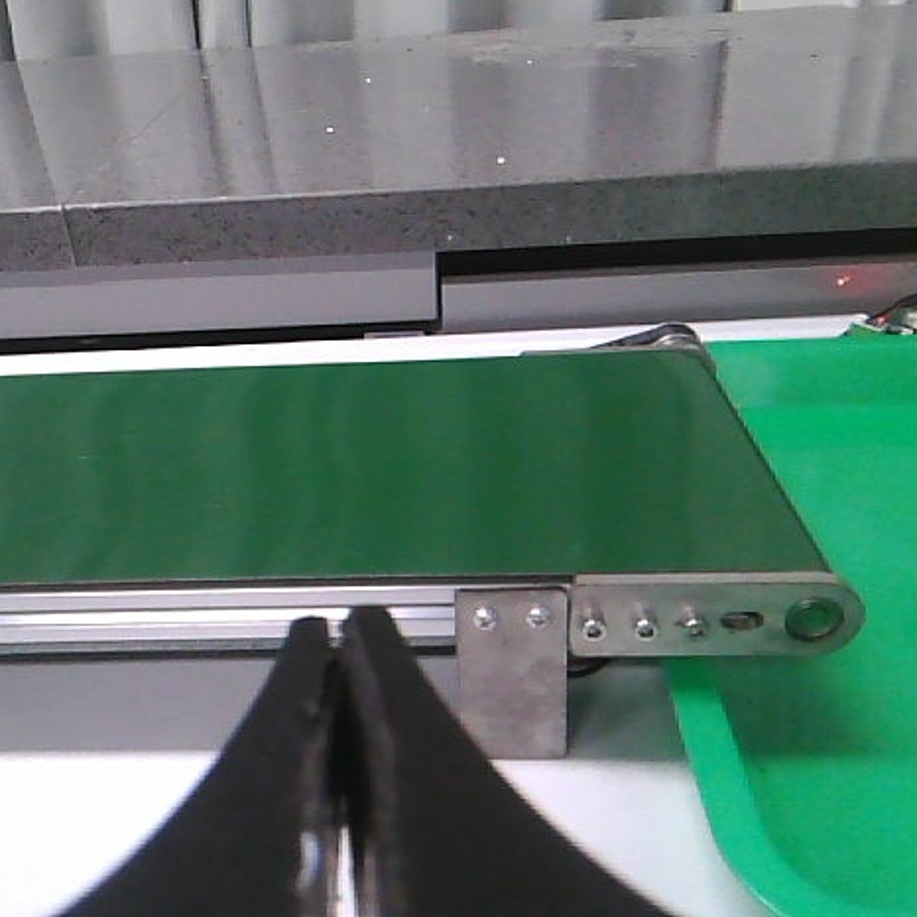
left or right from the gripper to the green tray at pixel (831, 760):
Right
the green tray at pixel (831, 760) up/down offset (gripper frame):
136 millimeters down
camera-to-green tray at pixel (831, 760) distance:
306 millimeters
